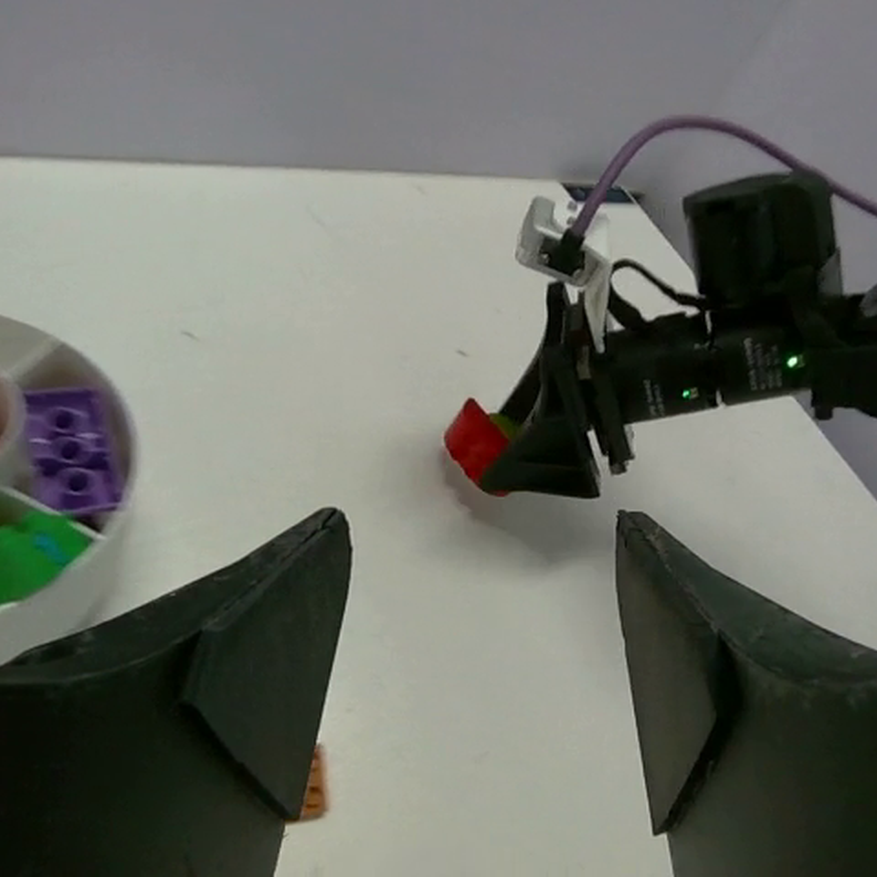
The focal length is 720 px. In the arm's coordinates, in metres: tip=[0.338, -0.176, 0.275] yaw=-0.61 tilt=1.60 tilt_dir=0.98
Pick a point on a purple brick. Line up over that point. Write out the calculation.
Purple brick: at (70, 446)
Spot straight below the gripper: (228, 820)
Error right in the image ≈ -0.114 m
Error up in the image ≈ 0.117 m
Image right, in the arm's axes = (cos(yaw), sin(yaw)) = (cos(-0.61), sin(-0.61)) = (0.820, -0.573)
Image up, in the arm's axes = (-sin(yaw), cos(yaw)) = (0.573, 0.820)
Move = error right × image right + error up × image up = -0.114 × (0.820, -0.573) + 0.117 × (0.573, 0.820) = (-0.026, 0.161) m
New position = tip + move = (0.338, -0.176) + (-0.026, 0.161) = (0.312, -0.015) m
Length of the move = √((-0.026)² + 0.161²) = 0.163 m
Already lined up (within 0.02 m)? 0.163 ≥ 0.02, so no
